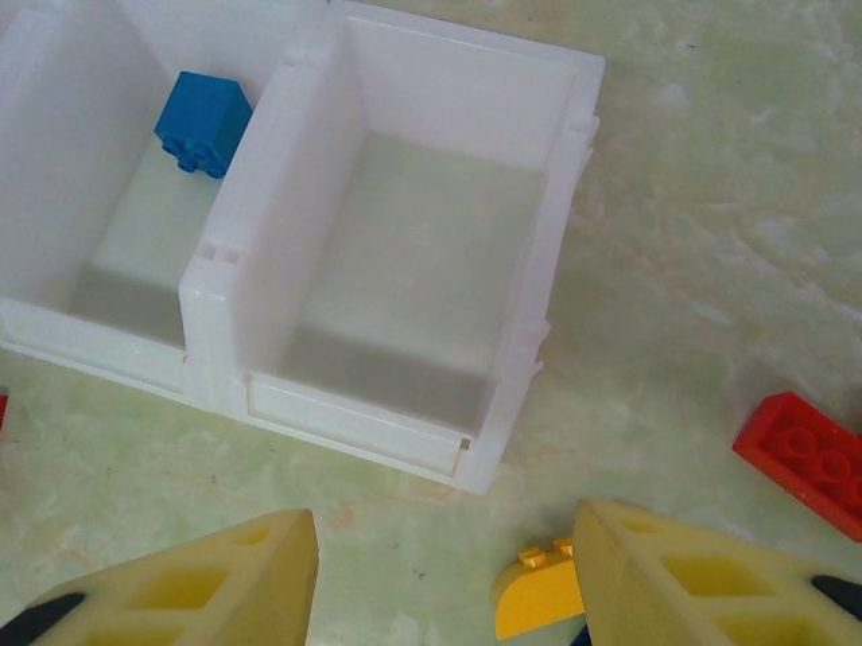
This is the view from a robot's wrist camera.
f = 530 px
Compared with the blue brick @ (202, 121), which side edge of the frame is the yellow rounded brick @ (528, 595) closer to, left or right? Answer: right
Suppose wrapping paper unrolled sideways across the frame reached the yellow rounded brick @ (528, 595) first and the blue brick @ (202, 121) second. Which edge, right or left, did it start at? Answer: right
If you read the image row by row starting at the bottom edge, which of the yellow rounded brick @ (528, 595) or the blue brick @ (202, 121) comes up first? Answer: the yellow rounded brick
To drag a selection box from the center of the yellow rounded brick @ (528, 595) to the center of the blue brick @ (202, 121) in top-origin pixel coordinates, would the y displacement be positive or negative? Answer: negative
